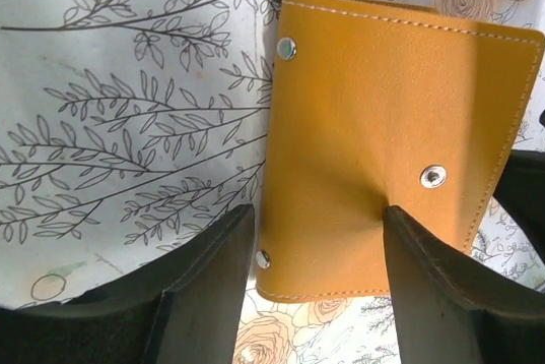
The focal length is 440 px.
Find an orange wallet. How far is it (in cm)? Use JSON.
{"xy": [404, 80], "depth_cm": 12.9}
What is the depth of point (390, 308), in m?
0.227
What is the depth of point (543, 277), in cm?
35.1
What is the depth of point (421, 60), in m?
0.127
